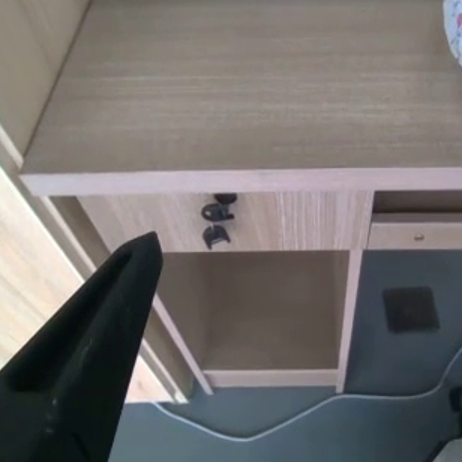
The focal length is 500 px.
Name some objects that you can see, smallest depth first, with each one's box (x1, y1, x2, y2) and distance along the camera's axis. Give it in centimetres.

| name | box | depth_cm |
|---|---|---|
| wooden cabinet | [80, 192, 372, 252] | 51.5 |
| wooden cabinet | [159, 252, 358, 388] | 101.3 |

